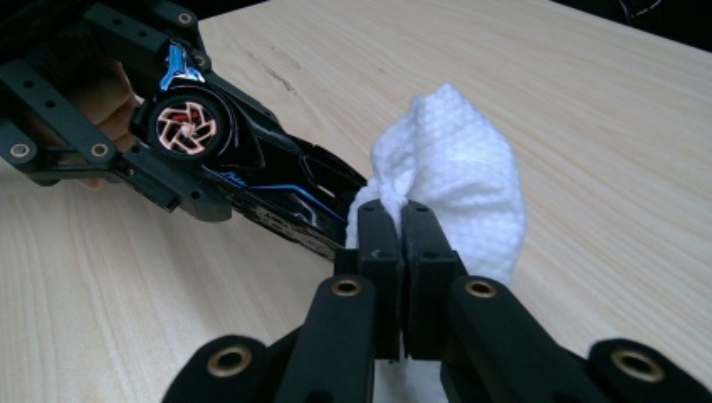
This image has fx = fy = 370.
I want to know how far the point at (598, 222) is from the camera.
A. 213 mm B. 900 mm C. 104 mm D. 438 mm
A.
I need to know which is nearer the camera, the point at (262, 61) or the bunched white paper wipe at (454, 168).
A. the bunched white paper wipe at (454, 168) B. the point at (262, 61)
A.
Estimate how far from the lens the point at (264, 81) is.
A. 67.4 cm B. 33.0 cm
B.
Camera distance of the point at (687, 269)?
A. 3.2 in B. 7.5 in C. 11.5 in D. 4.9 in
B.
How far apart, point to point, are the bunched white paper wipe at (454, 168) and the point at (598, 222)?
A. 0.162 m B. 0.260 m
A.
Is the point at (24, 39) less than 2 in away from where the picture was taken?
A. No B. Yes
A.
